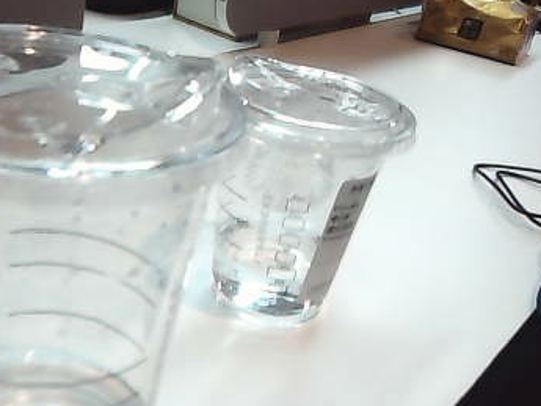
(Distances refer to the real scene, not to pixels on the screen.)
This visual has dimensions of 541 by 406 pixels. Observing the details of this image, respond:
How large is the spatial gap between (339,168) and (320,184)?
0.011 meters

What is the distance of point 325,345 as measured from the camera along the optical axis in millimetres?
353

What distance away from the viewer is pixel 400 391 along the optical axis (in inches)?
13.08

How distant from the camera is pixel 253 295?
14.19 inches

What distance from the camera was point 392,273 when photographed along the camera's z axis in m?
0.436

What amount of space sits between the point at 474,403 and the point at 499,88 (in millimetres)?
635

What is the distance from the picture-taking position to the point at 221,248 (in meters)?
0.360

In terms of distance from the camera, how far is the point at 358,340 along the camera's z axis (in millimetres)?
363

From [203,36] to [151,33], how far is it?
0.209 feet

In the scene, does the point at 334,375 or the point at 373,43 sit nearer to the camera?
the point at 334,375

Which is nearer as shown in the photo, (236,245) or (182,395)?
(182,395)

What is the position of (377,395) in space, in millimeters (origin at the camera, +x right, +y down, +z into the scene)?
(49, 88, 326)

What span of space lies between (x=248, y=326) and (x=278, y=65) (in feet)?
0.422

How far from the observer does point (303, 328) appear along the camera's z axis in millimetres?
363

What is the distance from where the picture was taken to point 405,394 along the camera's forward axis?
1.088 ft

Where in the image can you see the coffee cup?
[36,284]

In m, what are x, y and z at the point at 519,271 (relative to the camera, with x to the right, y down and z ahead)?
(0.156, 0.045, 0.468)

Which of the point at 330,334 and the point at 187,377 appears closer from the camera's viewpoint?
the point at 187,377
